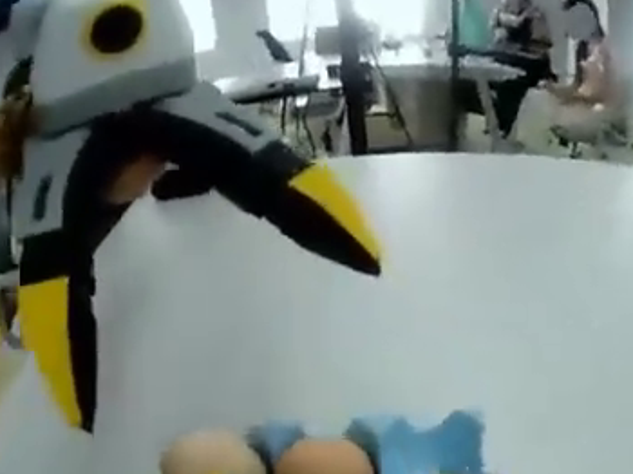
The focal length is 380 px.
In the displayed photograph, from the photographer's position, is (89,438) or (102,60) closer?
(102,60)

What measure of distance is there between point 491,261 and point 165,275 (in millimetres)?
289

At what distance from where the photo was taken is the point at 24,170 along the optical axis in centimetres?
12.6

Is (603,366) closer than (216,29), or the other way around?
(603,366)

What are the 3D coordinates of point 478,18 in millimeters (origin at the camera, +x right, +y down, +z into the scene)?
(692, -1012, 1391)

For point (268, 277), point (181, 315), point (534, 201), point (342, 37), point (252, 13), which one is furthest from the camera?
point (252, 13)

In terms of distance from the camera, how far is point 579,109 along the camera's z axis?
1471mm

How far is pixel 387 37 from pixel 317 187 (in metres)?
3.21

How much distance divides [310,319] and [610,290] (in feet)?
0.83

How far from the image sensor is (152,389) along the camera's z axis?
217 mm

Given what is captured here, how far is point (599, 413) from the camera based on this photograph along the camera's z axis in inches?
6.23

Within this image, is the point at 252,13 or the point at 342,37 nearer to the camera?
the point at 342,37

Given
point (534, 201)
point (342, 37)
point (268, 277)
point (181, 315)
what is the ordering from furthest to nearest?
1. point (342, 37)
2. point (534, 201)
3. point (268, 277)
4. point (181, 315)

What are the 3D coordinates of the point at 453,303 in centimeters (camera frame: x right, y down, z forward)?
(9.8, 4.5, 25.7)

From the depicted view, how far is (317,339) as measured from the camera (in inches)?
9.52

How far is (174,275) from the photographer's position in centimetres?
33.1

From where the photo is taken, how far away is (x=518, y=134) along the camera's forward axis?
166.3 cm

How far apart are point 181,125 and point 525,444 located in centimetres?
23.1

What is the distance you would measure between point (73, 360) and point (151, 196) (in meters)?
0.48

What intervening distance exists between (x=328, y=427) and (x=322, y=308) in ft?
0.32

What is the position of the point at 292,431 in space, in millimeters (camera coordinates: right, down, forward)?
(-12, 86, 154)

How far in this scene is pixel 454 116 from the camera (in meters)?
1.68

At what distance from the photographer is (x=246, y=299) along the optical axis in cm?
28.7
